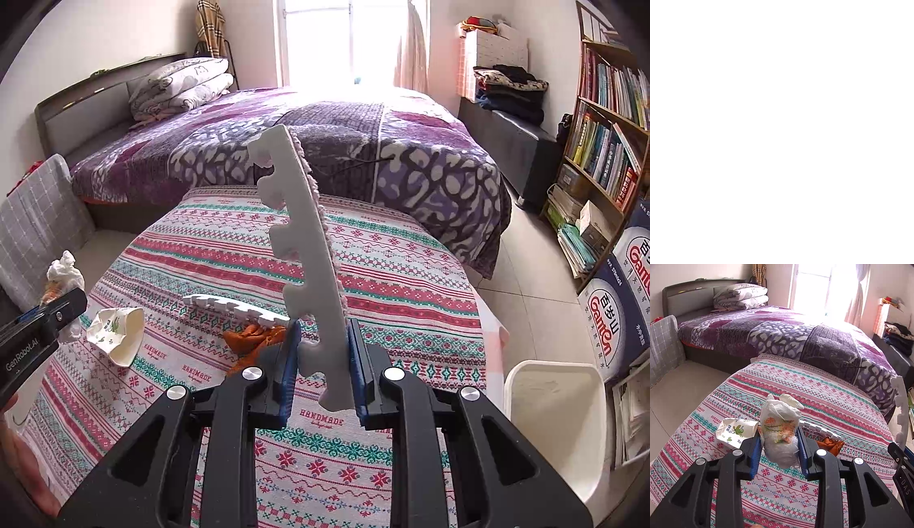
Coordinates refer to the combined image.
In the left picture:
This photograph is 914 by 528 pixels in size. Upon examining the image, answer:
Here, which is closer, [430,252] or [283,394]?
[283,394]

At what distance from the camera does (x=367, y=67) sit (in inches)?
71.98

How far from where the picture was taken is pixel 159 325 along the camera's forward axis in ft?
0.88

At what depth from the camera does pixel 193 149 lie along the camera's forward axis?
53.5 centimetres

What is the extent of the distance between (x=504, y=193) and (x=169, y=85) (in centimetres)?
173.3

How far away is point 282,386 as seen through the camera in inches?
2.88

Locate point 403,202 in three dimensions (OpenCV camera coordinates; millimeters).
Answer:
(152, -122, 461)

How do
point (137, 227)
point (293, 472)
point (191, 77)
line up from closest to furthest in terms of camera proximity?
point (293, 472) < point (137, 227) < point (191, 77)

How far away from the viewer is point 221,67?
52.65 inches

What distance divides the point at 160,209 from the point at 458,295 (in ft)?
2.68

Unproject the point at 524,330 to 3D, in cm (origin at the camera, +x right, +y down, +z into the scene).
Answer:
(55.6, 17.9, 52.1)

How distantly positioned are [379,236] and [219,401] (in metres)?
0.34

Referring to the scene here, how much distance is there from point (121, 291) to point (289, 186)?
37.4 centimetres

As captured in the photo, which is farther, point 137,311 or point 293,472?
point 137,311

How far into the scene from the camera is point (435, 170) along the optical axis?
1.409 feet

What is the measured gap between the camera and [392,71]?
179.0cm

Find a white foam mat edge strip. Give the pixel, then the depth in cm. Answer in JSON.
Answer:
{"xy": [305, 252], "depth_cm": 10.8}

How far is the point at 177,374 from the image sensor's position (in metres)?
0.23
